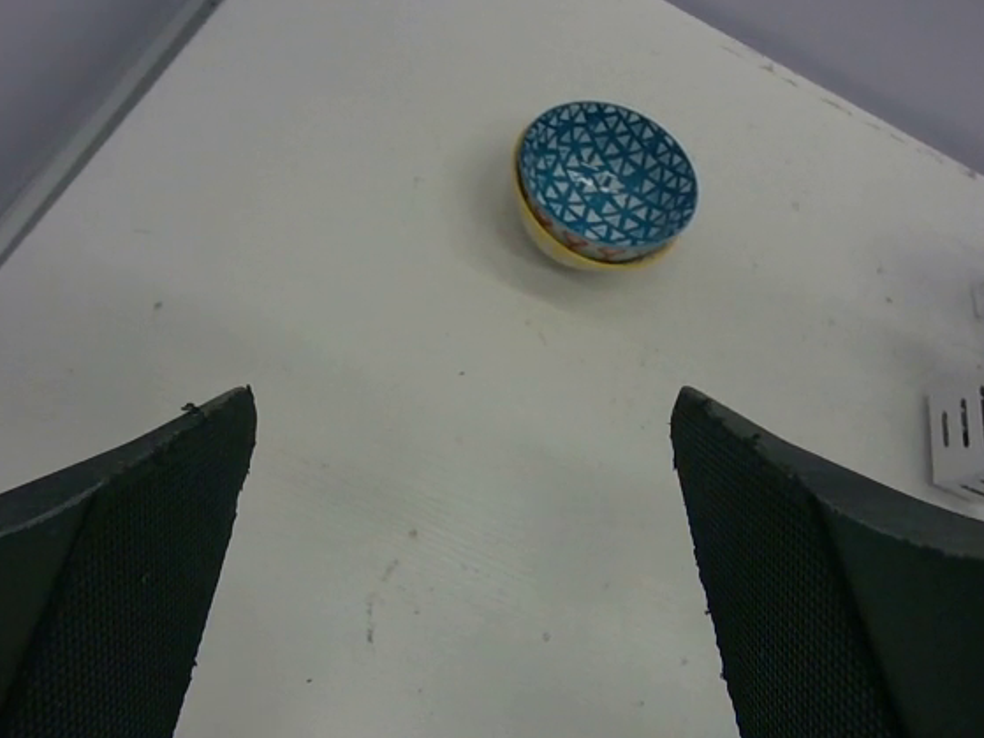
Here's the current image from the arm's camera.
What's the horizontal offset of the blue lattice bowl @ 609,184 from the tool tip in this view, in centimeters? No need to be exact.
right by 9
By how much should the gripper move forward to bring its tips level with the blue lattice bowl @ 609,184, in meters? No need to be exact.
0.32
